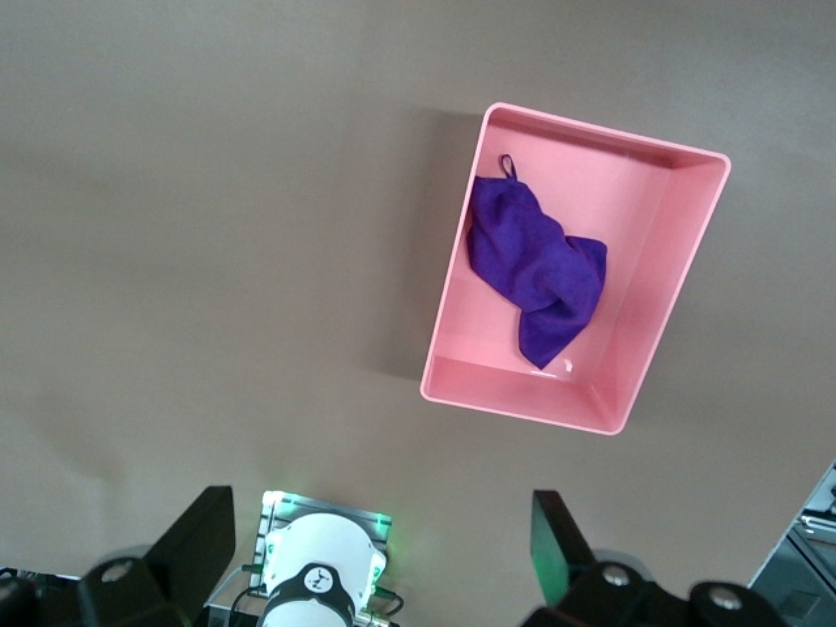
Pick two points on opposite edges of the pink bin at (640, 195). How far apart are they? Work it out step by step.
Real size: about 25.2 cm
Edges: (454, 248), (675, 301)
Apparent size = sqrt((675 - 454)^2 + (301 - 248)^2) = 227 px
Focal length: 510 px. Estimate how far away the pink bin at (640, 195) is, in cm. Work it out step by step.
Depth = focal length * real size / apparent size = 510 * 25.2 / 227 = 56.6 cm
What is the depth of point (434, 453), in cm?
72.6
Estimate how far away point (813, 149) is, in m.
0.563
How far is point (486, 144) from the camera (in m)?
0.569
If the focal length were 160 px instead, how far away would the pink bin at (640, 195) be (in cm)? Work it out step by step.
Depth = focal length * real size / apparent size = 160 * 25.2 / 227 = 17.8 cm
